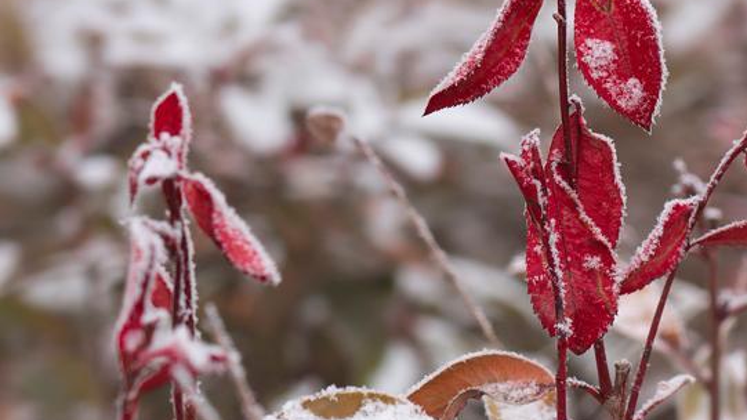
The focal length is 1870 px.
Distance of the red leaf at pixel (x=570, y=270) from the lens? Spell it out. Thirty-nine centimetres.
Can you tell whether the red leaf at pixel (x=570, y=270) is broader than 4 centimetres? Nope.
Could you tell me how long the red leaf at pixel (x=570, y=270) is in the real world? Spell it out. Four centimetres.
